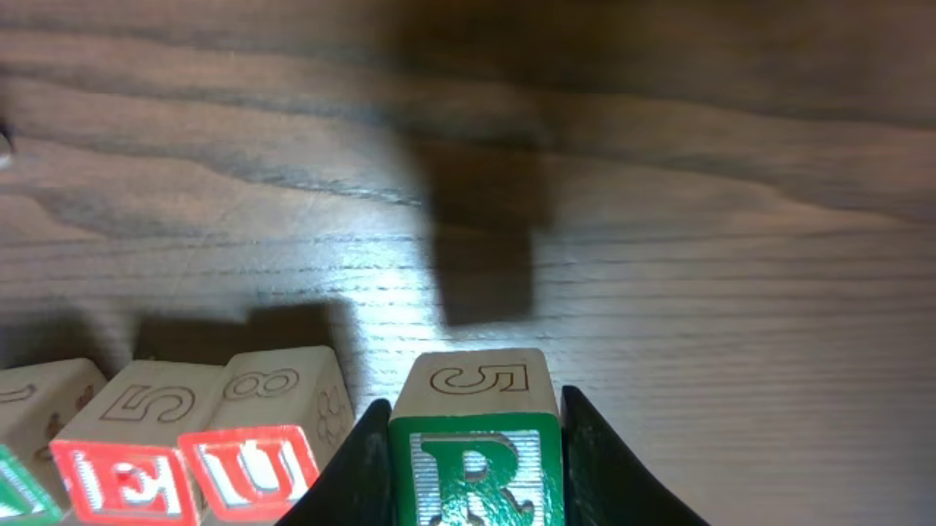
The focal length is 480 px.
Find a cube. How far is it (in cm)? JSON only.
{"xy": [476, 431], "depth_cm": 7.9}
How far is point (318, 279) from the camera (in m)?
0.124
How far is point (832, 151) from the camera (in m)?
0.110
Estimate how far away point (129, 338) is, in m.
0.132
